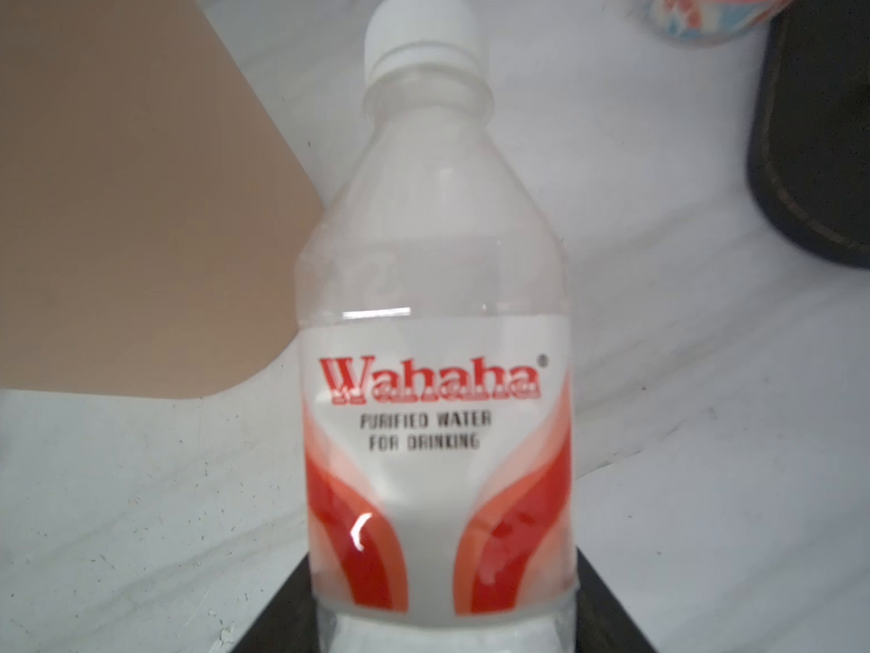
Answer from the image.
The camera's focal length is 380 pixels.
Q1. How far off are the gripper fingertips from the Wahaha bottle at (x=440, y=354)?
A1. 5.8 centimetres, roughly.

